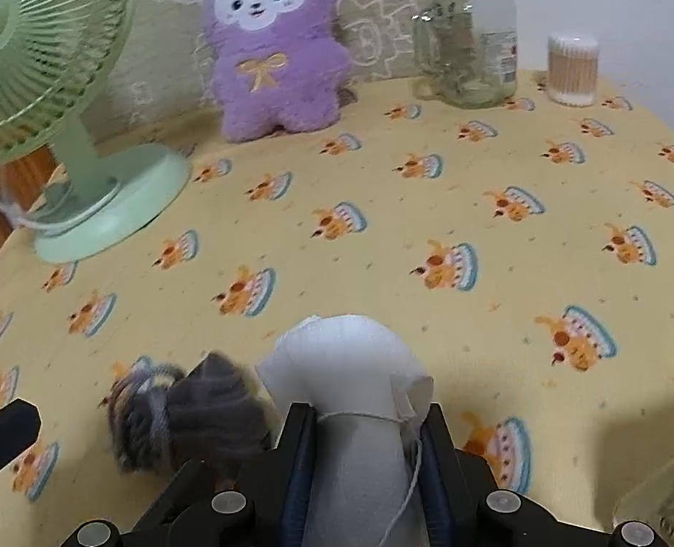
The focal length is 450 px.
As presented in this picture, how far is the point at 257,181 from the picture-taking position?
13.97 inches

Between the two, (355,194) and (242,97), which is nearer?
(355,194)

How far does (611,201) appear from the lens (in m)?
0.262

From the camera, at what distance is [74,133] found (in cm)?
32.6

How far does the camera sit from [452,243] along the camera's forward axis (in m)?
0.258

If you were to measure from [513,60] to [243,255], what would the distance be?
1.042 feet

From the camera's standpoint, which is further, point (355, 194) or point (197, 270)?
point (355, 194)

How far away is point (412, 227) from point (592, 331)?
12.7cm

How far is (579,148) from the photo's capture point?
0.319 metres

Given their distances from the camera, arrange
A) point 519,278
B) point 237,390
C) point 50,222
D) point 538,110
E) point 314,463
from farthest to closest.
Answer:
point 538,110 > point 50,222 > point 519,278 > point 237,390 > point 314,463

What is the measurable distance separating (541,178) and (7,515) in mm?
404

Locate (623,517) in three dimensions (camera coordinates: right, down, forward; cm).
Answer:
(9.5, 8.0, 10.9)

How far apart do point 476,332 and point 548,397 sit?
49mm

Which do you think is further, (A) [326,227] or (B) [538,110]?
(B) [538,110]

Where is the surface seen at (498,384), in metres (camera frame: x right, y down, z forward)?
(0.071, 0.049, 0.184)

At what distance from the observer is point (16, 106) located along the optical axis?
22.1 cm

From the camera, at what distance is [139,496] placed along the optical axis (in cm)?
17.1

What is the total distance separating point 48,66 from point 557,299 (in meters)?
0.339

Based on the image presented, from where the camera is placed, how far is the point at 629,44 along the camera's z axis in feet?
1.454

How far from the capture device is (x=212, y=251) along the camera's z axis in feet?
0.970

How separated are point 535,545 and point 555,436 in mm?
116

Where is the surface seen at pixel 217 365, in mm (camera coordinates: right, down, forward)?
(-50, 38, 178)

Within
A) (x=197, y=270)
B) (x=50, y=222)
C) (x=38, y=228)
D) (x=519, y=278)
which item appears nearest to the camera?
(x=519, y=278)
